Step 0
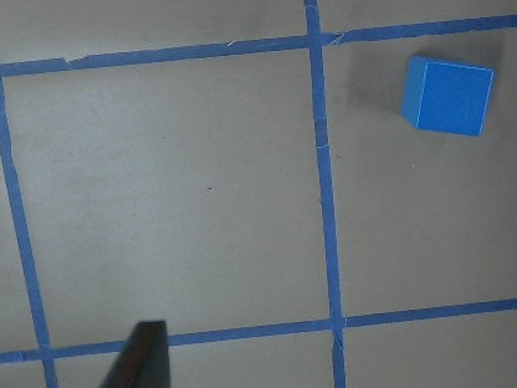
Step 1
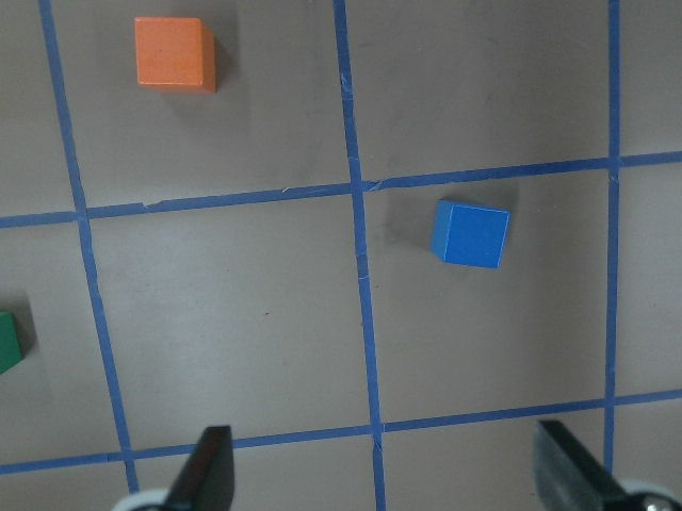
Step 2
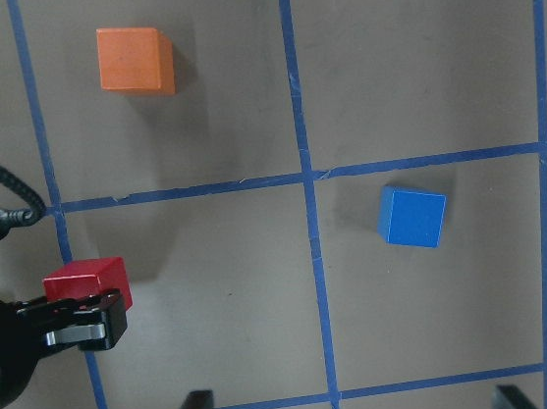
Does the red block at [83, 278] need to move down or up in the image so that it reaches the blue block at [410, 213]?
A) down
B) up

B

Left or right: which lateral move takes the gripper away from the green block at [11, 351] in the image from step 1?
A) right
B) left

A

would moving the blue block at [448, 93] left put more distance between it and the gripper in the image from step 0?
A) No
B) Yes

A

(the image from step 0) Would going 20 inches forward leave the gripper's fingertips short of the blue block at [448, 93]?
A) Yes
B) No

B

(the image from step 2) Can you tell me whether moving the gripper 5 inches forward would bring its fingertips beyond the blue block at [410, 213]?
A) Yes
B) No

B

